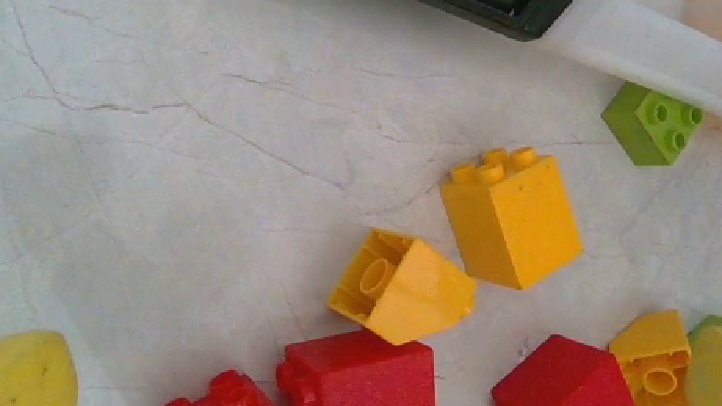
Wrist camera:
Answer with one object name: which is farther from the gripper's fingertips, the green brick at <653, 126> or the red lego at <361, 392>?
The green brick

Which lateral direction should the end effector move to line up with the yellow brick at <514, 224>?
Right

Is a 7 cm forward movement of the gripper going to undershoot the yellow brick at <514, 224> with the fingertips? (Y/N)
Y

